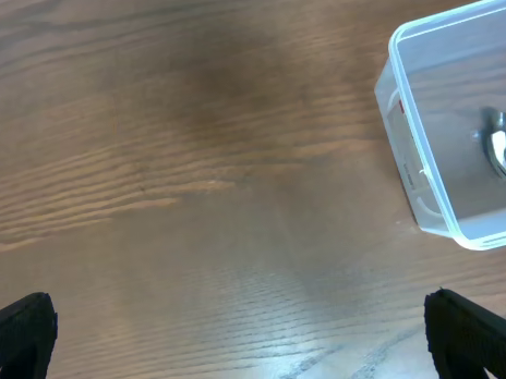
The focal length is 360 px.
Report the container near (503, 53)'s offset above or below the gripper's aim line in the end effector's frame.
up by 3.2 cm
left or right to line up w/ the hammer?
right
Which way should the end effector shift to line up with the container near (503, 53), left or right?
right
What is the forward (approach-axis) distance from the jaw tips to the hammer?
approx. 26.9 cm
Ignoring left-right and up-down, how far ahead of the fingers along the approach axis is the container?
approx. 32.4 cm
